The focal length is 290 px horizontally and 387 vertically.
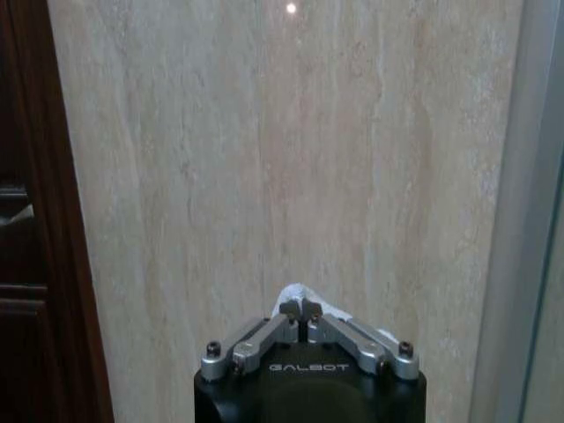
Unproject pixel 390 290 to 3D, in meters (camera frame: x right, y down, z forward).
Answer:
(0.112, 0.058, 0.297)

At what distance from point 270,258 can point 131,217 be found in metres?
0.165

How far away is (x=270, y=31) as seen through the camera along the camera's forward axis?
26.9 cm

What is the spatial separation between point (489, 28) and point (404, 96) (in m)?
0.077

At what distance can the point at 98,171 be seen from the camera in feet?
1.062

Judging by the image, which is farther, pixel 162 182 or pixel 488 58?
pixel 162 182

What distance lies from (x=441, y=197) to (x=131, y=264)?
343 millimetres

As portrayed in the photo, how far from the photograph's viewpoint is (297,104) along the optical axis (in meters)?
0.278

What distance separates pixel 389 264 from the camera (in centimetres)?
29.3

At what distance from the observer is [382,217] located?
0.935ft

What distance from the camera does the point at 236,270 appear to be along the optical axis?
32.0 cm

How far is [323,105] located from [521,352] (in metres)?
0.254

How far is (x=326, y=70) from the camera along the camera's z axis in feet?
0.880

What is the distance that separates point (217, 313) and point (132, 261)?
11.1 cm

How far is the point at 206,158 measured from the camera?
0.988 ft

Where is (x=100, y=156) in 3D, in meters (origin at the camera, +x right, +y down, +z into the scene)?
(-0.205, -0.050, 0.320)

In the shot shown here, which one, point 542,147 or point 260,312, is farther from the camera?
point 260,312

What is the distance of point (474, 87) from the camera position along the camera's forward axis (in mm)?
252

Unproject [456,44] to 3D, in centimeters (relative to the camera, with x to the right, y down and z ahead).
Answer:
(15.2, -11.2, 24.8)

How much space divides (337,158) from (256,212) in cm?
9.4

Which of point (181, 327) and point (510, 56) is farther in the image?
point (181, 327)
